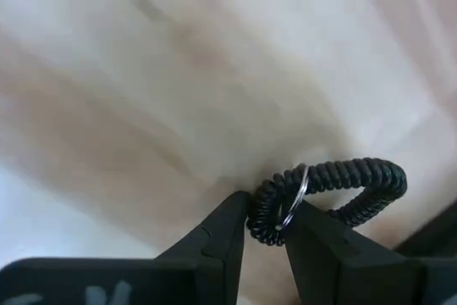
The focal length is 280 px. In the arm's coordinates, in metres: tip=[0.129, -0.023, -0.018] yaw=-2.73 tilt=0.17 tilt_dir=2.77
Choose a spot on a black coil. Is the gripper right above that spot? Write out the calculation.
Black coil: at (374, 174)
Going straight down, the gripper lands at: (261, 200)
Offset right in the picture: about 0.038 m
Offset up in the picture: about 0.016 m
Picture right, in the arm's axes = (cos(yaw), sin(yaw)) = (cos(-2.73), sin(-2.73)) = (-0.916, -0.400)
Picture up, in the arm's axes = (-sin(yaw), cos(yaw)) = (0.400, -0.916)
Move = offset right * picture right + offset up * picture up = 0.038 * (-0.916, -0.400) + 0.016 * (0.400, -0.916) = (-0.028, -0.030) m
Target = tip + move = (0.129, -0.023) + (-0.028, -0.030) = (0.101, -0.053) m
Distance to move = sqrt((-0.028)^2 + (-0.030)^2) = 0.041 m
Lined up (within 0.02 m)? 0.041 >= 0.02, so no
